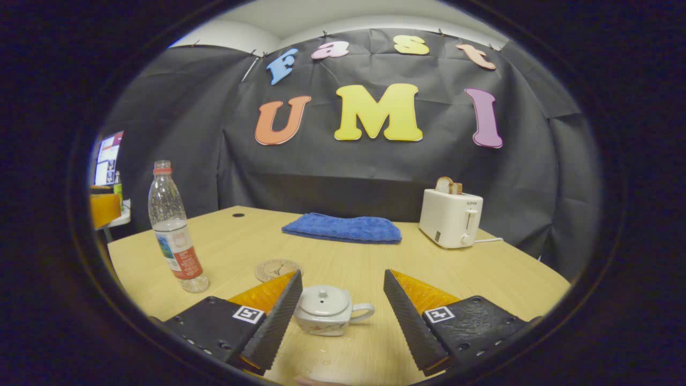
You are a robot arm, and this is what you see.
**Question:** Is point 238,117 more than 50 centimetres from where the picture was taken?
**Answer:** Yep

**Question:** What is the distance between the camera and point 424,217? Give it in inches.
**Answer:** About 23.1 inches

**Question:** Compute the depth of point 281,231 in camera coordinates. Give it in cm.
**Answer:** About 54.1 centimetres

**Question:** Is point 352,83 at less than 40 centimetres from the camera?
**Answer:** Nope

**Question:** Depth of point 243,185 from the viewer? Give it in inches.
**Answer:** About 38.0 inches

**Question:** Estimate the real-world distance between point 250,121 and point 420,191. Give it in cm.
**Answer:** About 104.0 centimetres

